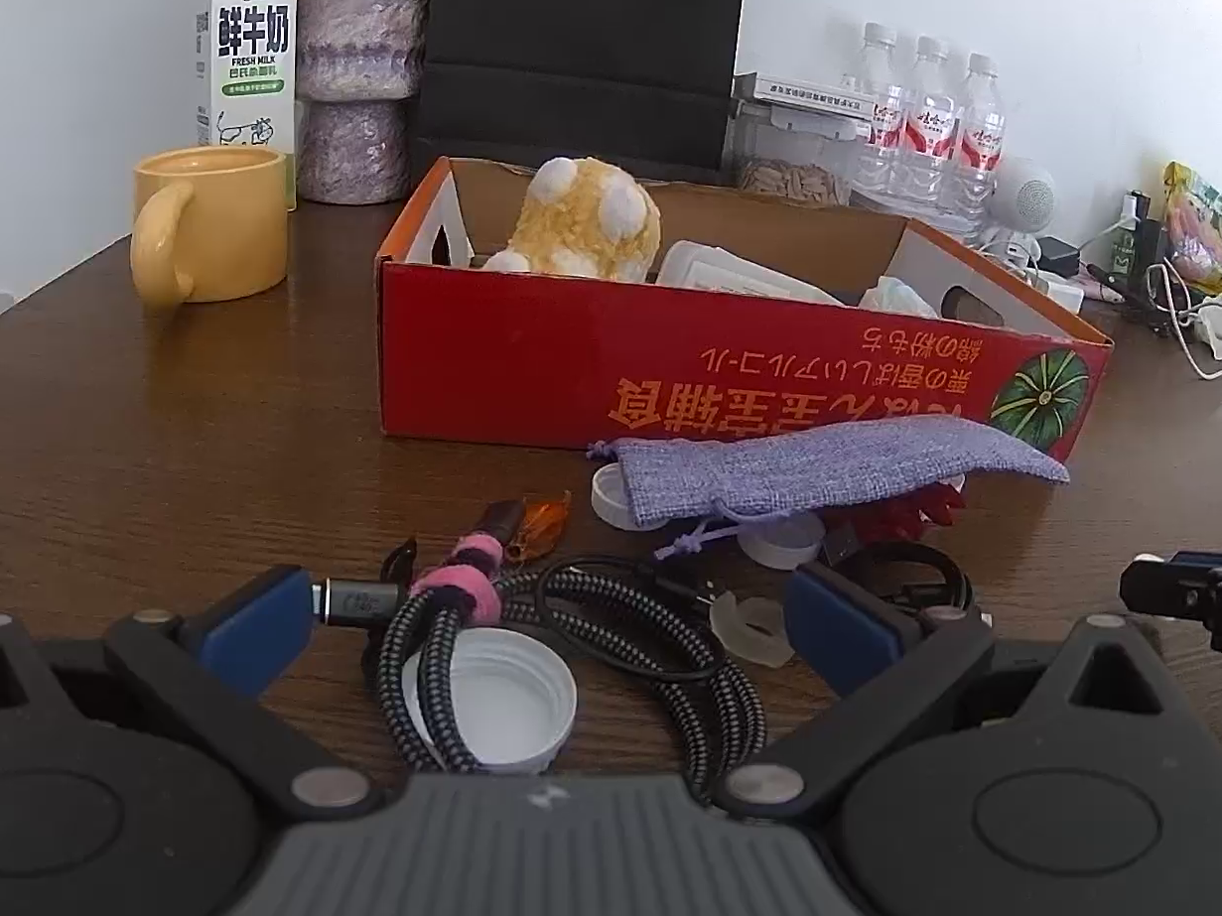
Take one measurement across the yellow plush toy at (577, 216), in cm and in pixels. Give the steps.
Real size ≈ 6.0 cm
Edges: (519, 212), (660, 224)
Size in pixels = √((660 - 519)² + (224 - 212)²) = 142 px
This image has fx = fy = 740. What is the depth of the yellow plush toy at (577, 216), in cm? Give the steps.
Depth = focal length · real size / size in pixels = 740 · 6.0 / 142 = 31.3 cm
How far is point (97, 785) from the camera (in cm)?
5.1
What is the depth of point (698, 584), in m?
0.211
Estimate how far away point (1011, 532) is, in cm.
26.3
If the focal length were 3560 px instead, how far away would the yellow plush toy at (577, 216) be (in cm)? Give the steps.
Depth = focal length · real size / size in pixels = 3560 · 6.0 / 142 = 150.4 cm
